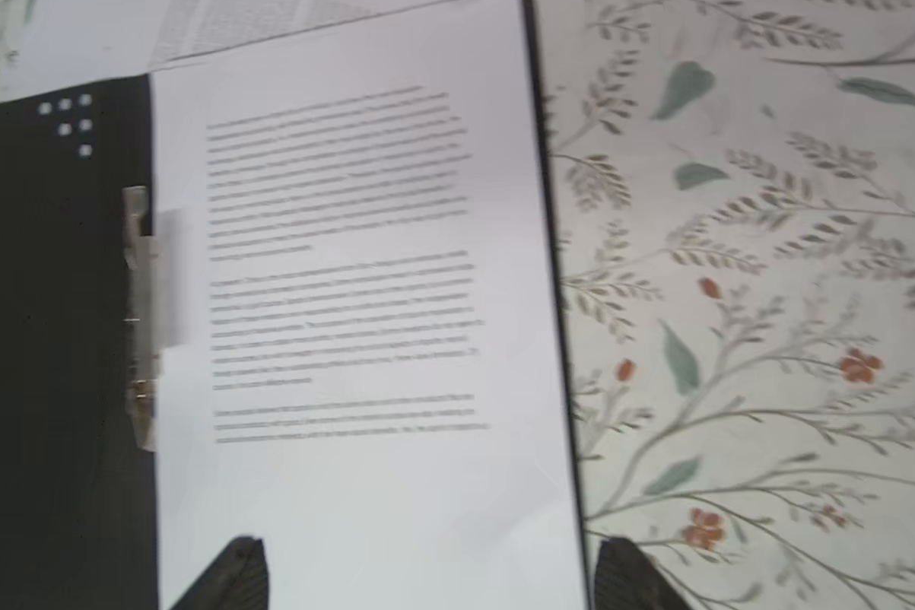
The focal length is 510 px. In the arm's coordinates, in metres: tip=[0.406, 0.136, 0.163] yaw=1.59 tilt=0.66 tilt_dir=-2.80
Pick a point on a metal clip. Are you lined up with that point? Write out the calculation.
Metal clip: pixel (141, 248)
Going straight down, the gripper lands at: (504, 441)
Error right in the picture ~ -0.201 m
Error up in the picture ~ 0.095 m
Picture right, in the arm's axes = (cos(yaw), sin(yaw)) = (cos(1.59), sin(1.59)) = (-0.019, 1.000)
Picture up, in the arm's axes = (-sin(yaw), cos(yaw)) = (-1.000, -0.019)
Move = error right * picture right + error up * picture up = -0.201 * (-0.019, 1.000) + 0.095 * (-1.000, -0.019) = (-0.091, -0.203) m
New position = tip + move = (0.406, 0.136) + (-0.091, -0.203) = (0.315, -0.067) m
Distance to move = sqrt((-0.091)**2 + (-0.203)**2) = 0.222 m
Lined up (within 0.02 m)? 0.222 >= 0.02, so no
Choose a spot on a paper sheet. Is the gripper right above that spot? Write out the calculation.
Paper sheet: pixel (363, 378)
Going straight down, the gripper lands at: (504, 441)
Error right in the picture ~ -0.068 m
Error up in the picture ~ 0.027 m
Picture right, in the arm's axes = (cos(yaw), sin(yaw)) = (cos(1.59), sin(1.59)) = (-0.019, 1.000)
Picture up, in the arm's axes = (-sin(yaw), cos(yaw)) = (-1.000, -0.019)
Move = error right * picture right + error up * picture up = -0.068 * (-0.019, 1.000) + 0.027 * (-1.000, -0.019) = (-0.026, -0.069) m
New position = tip + move = (0.406, 0.136) + (-0.026, -0.069) = (0.380, 0.067) m
Distance to move = sqrt((-0.026)**2 + (-0.069)**2) = 0.074 m
Lined up (within 0.02 m)? 0.074 >= 0.02, so no
